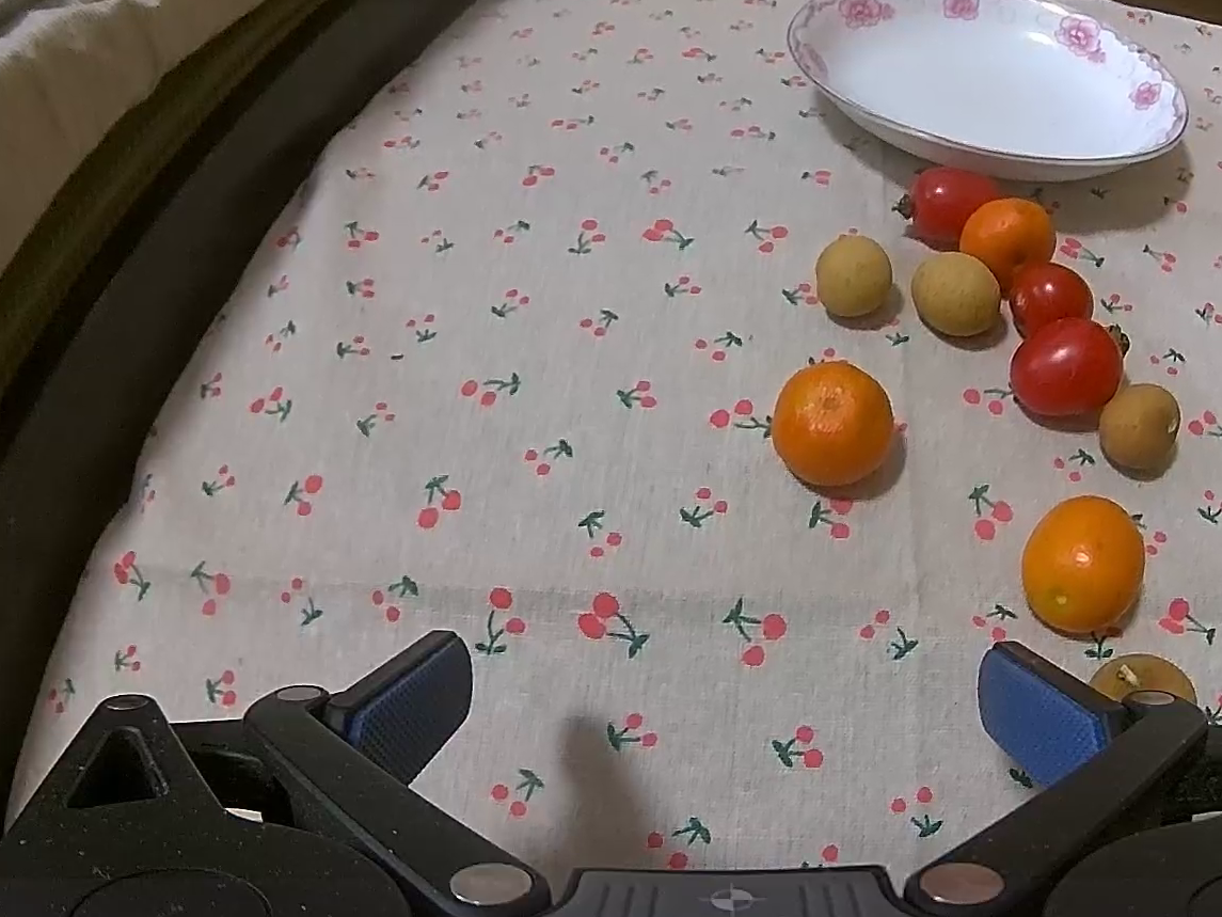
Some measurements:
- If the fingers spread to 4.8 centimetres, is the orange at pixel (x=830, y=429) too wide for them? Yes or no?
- No.
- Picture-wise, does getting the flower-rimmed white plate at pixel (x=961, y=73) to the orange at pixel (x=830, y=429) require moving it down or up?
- Down.
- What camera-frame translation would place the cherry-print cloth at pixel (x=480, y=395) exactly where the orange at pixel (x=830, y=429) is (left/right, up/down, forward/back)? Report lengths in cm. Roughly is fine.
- Right: 11 centimetres / down: 1 centimetre / back: 4 centimetres.
